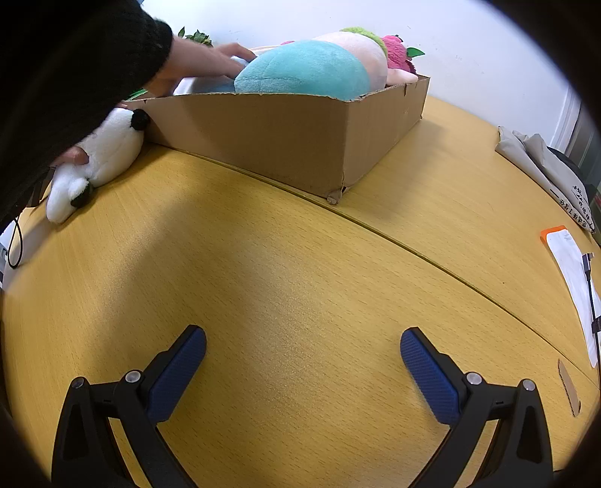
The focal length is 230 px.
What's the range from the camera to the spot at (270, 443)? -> approximately 8.3cm
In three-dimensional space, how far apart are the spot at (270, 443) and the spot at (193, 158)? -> approximately 27.6cm
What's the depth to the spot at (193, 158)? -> approximately 23.1cm
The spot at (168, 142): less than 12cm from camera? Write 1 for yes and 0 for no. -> 0
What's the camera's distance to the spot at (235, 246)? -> approximately 15.3cm
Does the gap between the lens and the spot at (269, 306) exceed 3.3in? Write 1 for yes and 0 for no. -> 1
